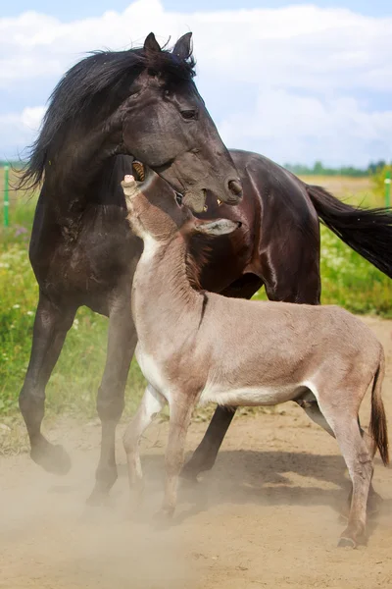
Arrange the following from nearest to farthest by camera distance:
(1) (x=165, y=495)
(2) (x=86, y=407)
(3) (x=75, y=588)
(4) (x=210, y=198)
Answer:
1. (3) (x=75, y=588)
2. (1) (x=165, y=495)
3. (4) (x=210, y=198)
4. (2) (x=86, y=407)

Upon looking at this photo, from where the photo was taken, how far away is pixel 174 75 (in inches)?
368

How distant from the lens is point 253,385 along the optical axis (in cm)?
902

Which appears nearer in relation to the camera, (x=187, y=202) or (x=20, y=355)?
(x=187, y=202)

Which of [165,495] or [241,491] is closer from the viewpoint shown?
[165,495]

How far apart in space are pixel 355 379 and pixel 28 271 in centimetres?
1213

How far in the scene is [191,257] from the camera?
31.0 feet

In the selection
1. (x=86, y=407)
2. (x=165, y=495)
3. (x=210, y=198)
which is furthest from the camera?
(x=86, y=407)

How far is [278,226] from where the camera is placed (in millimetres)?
11687

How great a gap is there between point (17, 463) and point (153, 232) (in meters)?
3.35

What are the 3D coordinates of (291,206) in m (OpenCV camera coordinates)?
(0.65, -0.60, 11.87)

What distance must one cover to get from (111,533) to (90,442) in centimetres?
372

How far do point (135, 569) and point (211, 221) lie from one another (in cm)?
184

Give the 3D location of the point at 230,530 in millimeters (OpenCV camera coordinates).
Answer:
(189, 1279, 9437)

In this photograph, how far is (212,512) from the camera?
397 inches

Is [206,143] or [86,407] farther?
[86,407]

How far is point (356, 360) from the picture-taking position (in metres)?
9.09

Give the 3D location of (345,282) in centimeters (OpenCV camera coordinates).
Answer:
(209, -17, 2433)

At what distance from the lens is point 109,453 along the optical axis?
10305 mm

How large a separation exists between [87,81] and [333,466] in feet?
12.9

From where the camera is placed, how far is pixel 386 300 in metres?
22.4

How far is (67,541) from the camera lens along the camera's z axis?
891 cm

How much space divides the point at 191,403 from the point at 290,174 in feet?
12.9
